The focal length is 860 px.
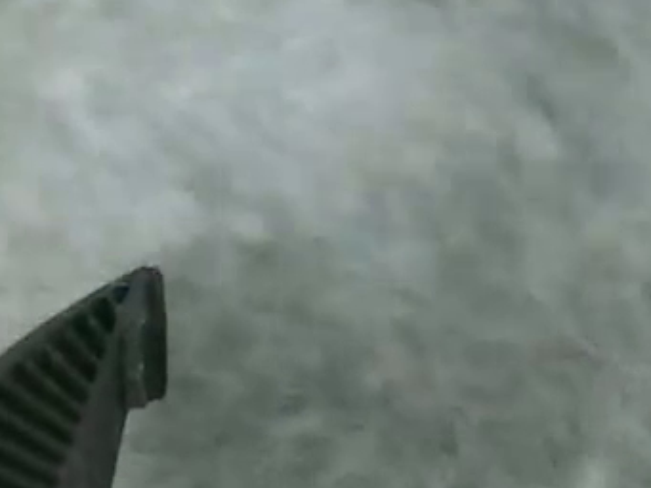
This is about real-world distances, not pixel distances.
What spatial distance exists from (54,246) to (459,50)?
0.07 metres

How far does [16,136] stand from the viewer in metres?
0.13

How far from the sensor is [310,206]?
13.7 centimetres

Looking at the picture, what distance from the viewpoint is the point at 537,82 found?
5.65 inches

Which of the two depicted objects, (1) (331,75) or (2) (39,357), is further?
(1) (331,75)

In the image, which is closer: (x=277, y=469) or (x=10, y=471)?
(x=10, y=471)

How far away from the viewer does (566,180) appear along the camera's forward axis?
0.477 ft

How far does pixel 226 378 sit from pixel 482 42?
6.8cm

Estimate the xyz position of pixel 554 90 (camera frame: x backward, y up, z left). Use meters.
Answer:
(-0.144, 0.025, -0.037)

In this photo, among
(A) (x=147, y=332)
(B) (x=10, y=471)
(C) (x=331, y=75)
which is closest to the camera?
(B) (x=10, y=471)

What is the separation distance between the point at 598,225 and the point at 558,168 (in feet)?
0.04

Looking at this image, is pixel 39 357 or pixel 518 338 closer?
pixel 39 357

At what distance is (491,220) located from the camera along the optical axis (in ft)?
0.47

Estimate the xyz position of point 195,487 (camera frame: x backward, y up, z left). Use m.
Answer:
(-0.135, -0.037, 0.020)

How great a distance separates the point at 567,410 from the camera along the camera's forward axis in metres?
0.15

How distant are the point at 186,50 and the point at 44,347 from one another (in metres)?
0.05

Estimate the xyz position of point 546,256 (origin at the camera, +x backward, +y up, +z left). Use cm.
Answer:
(-14.5, -0.2, -3.6)

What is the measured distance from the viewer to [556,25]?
0.14 m

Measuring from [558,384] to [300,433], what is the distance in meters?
0.04

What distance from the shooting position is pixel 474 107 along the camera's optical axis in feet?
0.46

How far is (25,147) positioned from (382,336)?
0.207 feet

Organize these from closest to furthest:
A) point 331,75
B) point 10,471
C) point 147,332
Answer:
1. point 10,471
2. point 147,332
3. point 331,75

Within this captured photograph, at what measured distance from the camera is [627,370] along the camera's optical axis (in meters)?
0.15
